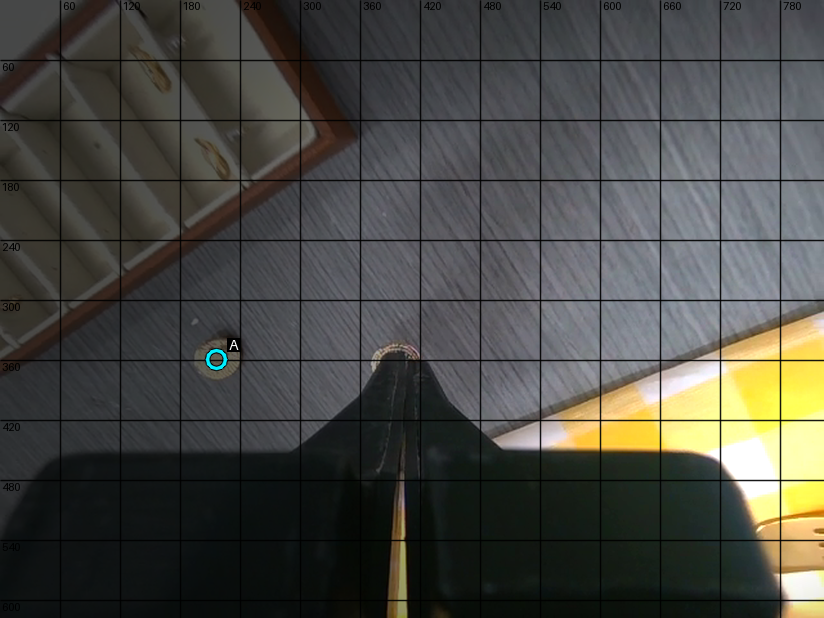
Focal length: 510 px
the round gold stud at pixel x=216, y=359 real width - 1.7 centimeters
